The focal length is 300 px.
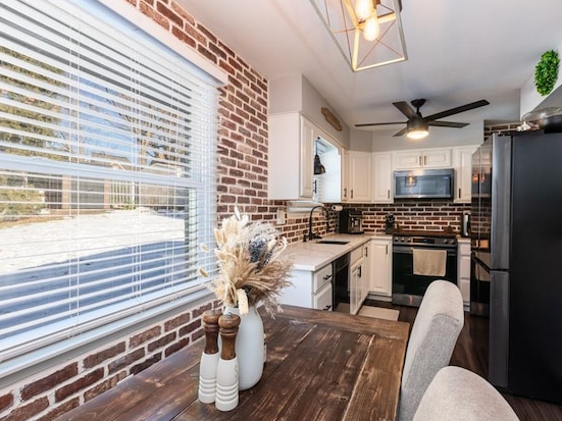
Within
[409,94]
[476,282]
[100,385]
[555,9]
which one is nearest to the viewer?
[100,385]

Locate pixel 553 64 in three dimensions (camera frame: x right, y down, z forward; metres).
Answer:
(2.00, -1.07, 2.15)

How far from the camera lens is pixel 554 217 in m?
1.95

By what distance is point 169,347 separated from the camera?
5.43 ft

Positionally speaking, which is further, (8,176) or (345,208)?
(345,208)

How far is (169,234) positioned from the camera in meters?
1.74

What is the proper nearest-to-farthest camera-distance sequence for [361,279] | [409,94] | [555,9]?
[555,9] → [409,94] → [361,279]

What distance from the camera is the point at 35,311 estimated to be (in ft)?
3.67

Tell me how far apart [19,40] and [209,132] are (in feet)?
3.40

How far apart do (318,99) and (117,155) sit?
7.01 ft

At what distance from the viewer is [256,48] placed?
7.15 ft

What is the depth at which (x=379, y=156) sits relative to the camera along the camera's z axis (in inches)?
174

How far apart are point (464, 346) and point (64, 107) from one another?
11.7 ft

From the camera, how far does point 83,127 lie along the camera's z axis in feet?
4.19

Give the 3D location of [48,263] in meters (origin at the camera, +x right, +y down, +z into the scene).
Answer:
(-0.90, 0.20, 1.16)

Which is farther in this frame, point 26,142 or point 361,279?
point 361,279

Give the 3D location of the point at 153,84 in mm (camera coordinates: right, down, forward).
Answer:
(-689, -687, 1618)

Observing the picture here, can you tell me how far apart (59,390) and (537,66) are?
3547 mm

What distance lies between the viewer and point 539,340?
1993mm

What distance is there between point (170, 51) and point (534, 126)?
2.48 metres

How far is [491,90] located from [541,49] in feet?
2.47

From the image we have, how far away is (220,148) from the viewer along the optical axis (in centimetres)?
210

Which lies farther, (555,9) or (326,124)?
(326,124)
